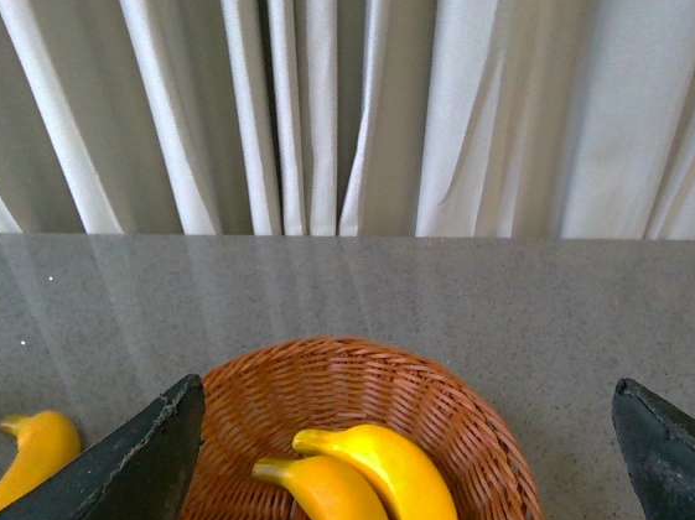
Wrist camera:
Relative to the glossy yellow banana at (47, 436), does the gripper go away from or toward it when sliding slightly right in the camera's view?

away from

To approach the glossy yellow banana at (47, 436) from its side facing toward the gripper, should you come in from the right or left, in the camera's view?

right

